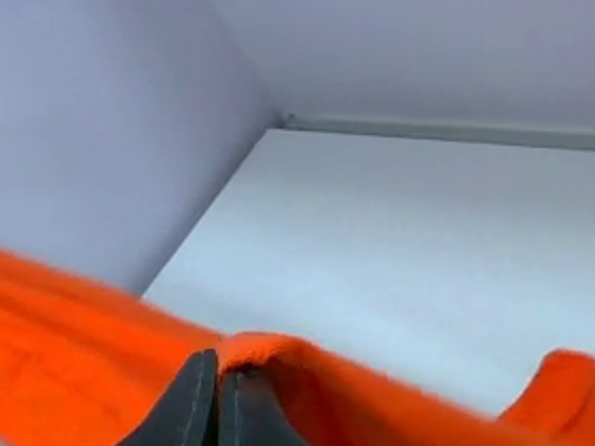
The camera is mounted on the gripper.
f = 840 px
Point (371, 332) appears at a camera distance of 84.2 centimeters.
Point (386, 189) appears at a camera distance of 98.5 centimeters.
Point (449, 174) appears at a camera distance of 95.7 centimeters.
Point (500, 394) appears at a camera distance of 72.9 centimeters.
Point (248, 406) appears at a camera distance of 11.1 centimeters.
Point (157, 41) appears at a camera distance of 106.9 centimeters.
